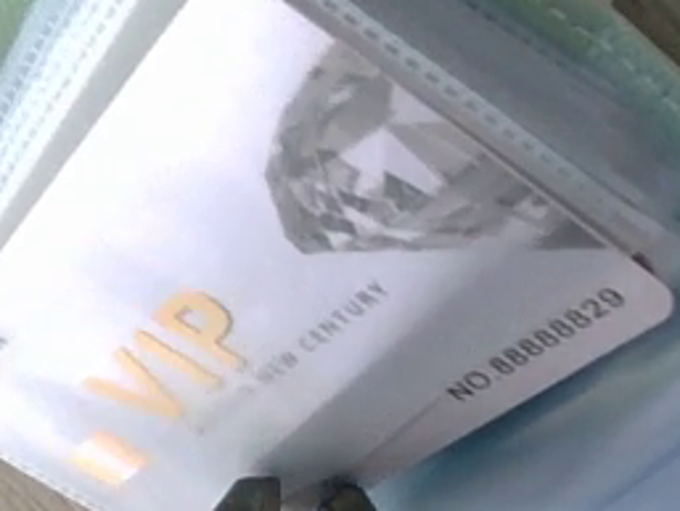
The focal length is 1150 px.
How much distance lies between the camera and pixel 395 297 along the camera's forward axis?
116mm

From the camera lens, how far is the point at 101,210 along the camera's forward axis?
4.64 inches

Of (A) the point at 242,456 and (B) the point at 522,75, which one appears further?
(A) the point at 242,456

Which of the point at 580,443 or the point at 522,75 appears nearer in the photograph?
the point at 522,75

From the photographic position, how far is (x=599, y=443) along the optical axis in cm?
12.8

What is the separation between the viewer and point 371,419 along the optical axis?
128mm

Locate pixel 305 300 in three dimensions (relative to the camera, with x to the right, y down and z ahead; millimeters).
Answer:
(-4, 5, 119)

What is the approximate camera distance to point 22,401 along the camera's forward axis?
142 mm

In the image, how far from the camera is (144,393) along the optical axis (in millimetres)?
135

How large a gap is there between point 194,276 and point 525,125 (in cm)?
3.9

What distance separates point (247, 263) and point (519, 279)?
2.8 cm

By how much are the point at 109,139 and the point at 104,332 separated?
0.03 meters

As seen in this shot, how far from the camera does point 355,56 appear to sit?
0.326 feet

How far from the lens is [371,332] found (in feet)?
0.39

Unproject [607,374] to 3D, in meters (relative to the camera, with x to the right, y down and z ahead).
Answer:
(0.029, 0.013, 0.123)

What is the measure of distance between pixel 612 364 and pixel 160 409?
0.05m

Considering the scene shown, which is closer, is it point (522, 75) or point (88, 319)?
point (522, 75)

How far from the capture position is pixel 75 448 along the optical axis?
146 millimetres

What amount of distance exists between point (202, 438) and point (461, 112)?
2.28 inches

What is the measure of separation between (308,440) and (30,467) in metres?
0.04

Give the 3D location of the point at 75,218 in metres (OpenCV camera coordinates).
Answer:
(-0.028, -0.004, 0.120)
